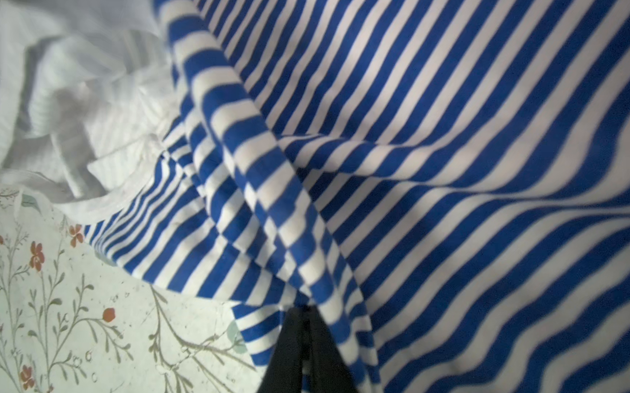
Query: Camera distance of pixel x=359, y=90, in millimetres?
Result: About 92 mm from the camera.
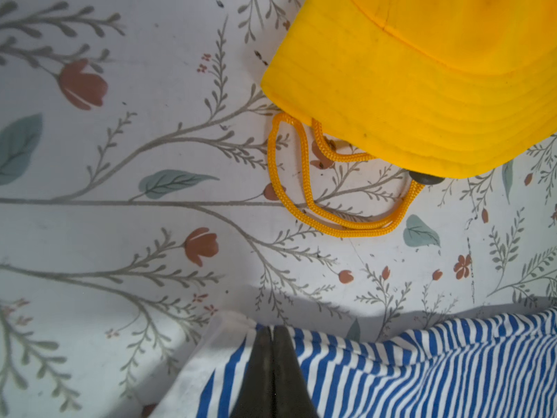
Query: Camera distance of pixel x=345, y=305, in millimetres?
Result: About 126 mm from the camera.
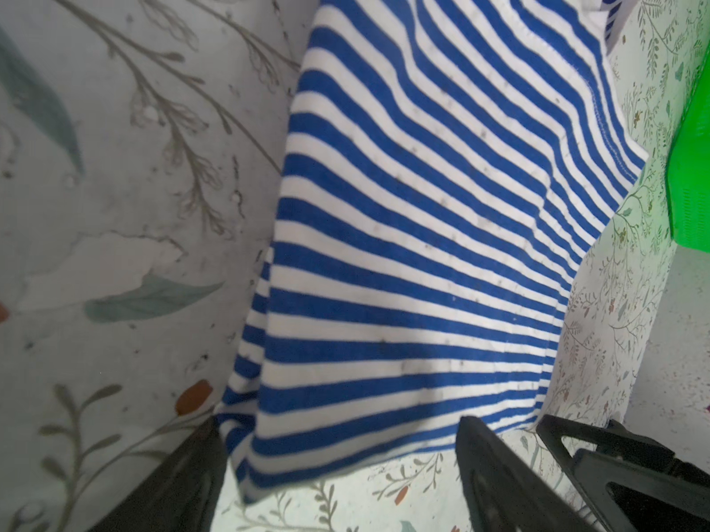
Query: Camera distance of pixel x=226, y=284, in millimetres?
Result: About 89 mm from the camera.
